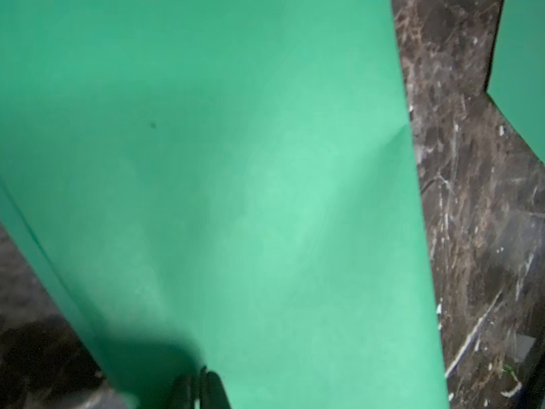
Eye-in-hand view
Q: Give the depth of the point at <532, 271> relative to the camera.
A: 33 cm
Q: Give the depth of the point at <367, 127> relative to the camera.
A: 12 cm
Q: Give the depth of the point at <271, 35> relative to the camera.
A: 9 cm
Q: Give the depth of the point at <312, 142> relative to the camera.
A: 10 cm
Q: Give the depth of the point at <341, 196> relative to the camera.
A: 12 cm
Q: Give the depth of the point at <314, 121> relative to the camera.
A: 10 cm
